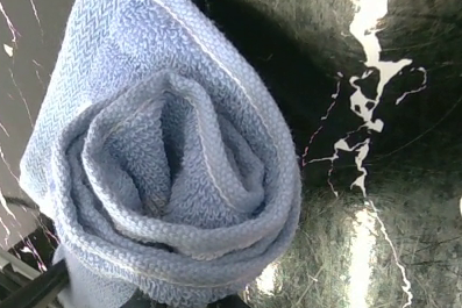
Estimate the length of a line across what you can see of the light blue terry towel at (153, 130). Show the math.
Physical span ≈ 6.0 cm
Edges: (53, 217), (240, 57)
Apparent span = sqrt((240 - 53)^2 + (217 - 57)^2) = 246 px
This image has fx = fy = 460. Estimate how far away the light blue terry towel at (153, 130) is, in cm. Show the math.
Distance from the camera = focal length * physical span / apparent span = 460 * 6.0 / 246 = 11.2 cm
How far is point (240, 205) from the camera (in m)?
0.104
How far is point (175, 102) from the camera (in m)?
0.113
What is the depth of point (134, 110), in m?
0.111
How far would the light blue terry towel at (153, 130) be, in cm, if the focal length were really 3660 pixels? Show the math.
Distance from the camera = focal length * physical span / apparent span = 3660 * 6.0 / 246 = 89.3 cm
